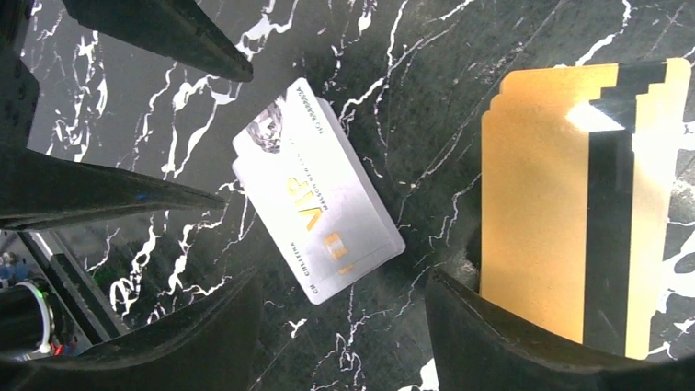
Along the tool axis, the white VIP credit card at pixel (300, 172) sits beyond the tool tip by 6 cm.
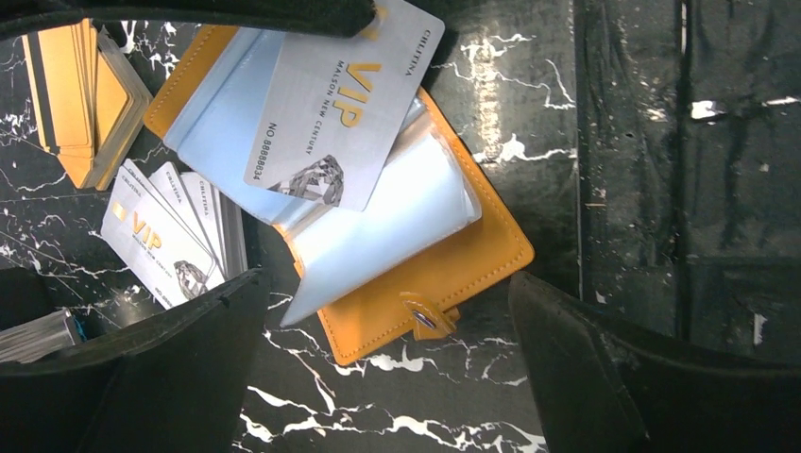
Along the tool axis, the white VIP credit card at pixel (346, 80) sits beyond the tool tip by 6 cm.
